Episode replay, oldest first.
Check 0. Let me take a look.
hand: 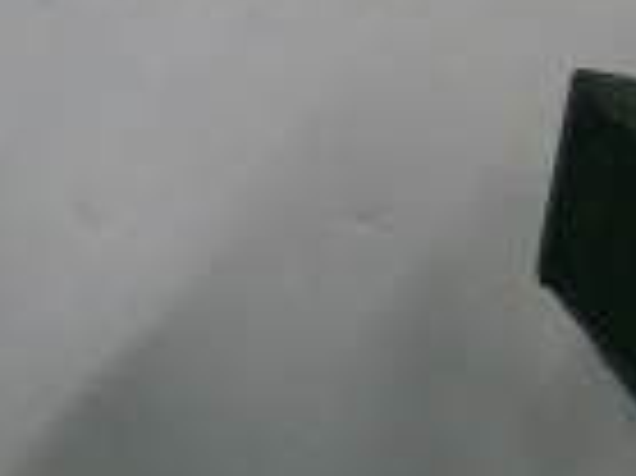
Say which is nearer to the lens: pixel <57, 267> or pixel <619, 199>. pixel <619, 199>
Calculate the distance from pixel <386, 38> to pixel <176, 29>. roughly 30 mm
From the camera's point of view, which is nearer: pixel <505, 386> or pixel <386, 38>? pixel <505, 386>
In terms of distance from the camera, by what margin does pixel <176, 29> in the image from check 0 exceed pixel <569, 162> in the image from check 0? roughly 38 mm
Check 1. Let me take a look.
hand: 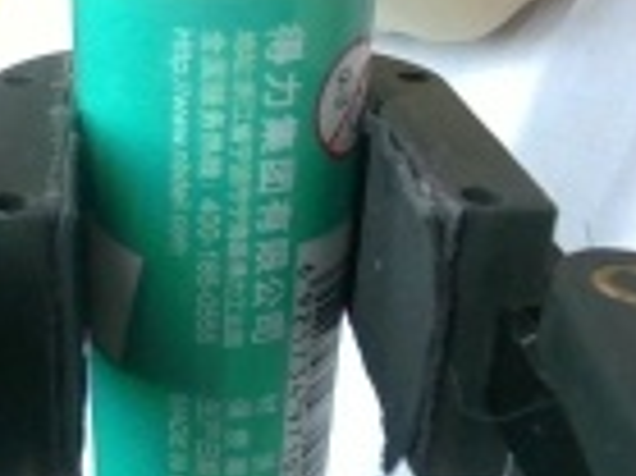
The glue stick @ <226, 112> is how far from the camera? roughly 77 mm
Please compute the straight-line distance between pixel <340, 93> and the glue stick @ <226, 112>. roughly 11 mm
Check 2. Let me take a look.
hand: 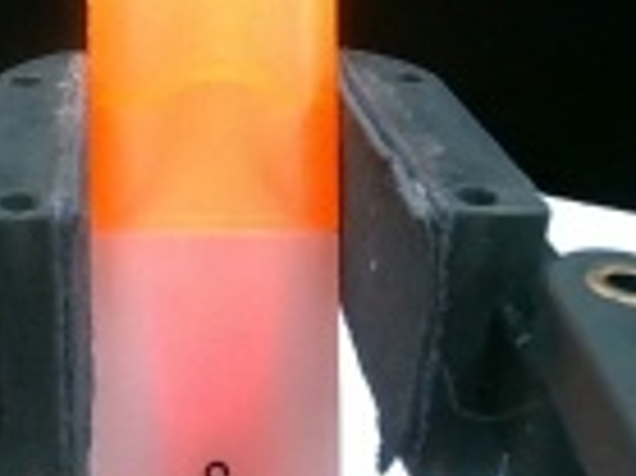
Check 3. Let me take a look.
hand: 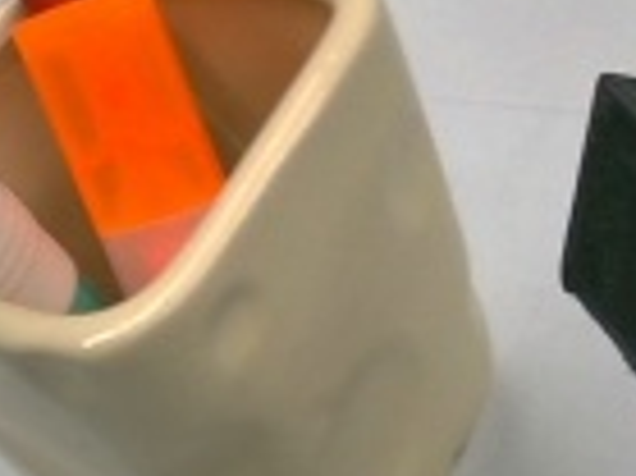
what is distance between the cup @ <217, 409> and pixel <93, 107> roughly 58 mm
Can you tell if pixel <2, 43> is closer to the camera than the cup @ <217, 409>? nope
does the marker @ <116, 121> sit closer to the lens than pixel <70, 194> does yep
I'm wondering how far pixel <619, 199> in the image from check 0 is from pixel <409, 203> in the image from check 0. roughly 33 mm
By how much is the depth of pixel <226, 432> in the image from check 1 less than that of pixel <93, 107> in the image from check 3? 76 mm
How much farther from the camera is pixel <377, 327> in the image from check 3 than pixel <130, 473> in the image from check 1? 72 mm
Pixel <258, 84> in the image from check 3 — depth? roughly 183 mm
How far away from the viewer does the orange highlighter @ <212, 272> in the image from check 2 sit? roughly 98 mm
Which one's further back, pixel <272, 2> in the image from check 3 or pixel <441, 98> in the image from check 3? pixel <441, 98> in the image from check 3
